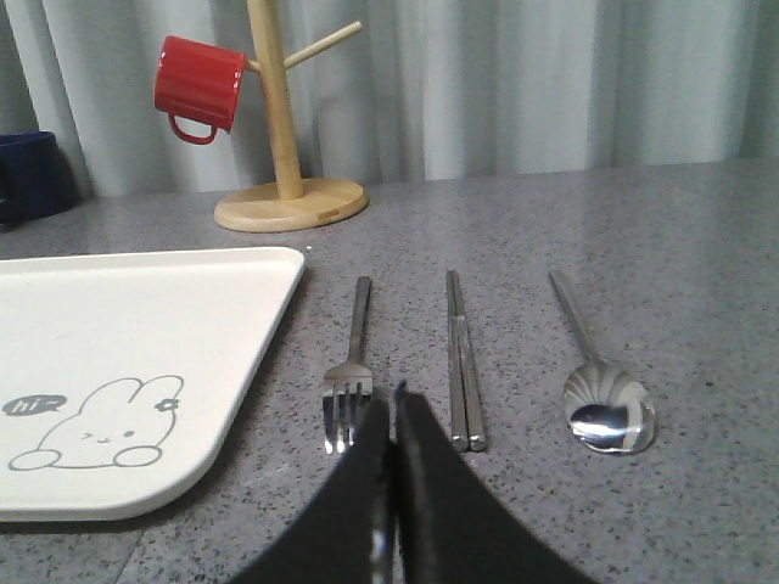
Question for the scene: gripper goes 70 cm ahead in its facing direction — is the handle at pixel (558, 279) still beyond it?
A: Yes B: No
B
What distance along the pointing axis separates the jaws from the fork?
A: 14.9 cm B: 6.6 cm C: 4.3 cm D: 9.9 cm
A
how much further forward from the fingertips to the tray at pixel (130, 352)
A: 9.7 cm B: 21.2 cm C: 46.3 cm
B
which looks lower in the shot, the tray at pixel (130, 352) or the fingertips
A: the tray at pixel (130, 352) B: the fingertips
B
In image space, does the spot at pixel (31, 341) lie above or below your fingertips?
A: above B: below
A
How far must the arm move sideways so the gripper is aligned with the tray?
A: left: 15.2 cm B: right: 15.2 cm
A
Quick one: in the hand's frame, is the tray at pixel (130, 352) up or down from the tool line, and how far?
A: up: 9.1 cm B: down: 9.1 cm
B
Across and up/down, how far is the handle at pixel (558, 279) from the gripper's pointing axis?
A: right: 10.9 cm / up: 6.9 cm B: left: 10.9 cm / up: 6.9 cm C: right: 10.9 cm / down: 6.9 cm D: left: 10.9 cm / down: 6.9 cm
C
